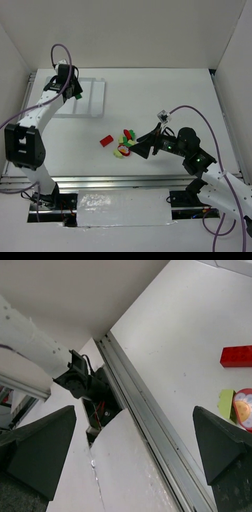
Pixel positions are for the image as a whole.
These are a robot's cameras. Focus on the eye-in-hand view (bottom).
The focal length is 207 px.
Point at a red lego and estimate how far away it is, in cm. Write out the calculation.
Pixel: (242, 356)
Edges: (242, 345), (242, 367)
Apparent span = 367 - 345 = 22 px
Actual span ≈ 3.6 cm
Distance = focal length * actual span / apparent span = 207 * 3.6 / 22 = 33.9 cm
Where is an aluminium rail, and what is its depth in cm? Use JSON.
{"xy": [147, 417], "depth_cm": 44.6}
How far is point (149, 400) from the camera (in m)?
0.462
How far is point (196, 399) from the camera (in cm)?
38.2
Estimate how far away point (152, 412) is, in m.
0.444
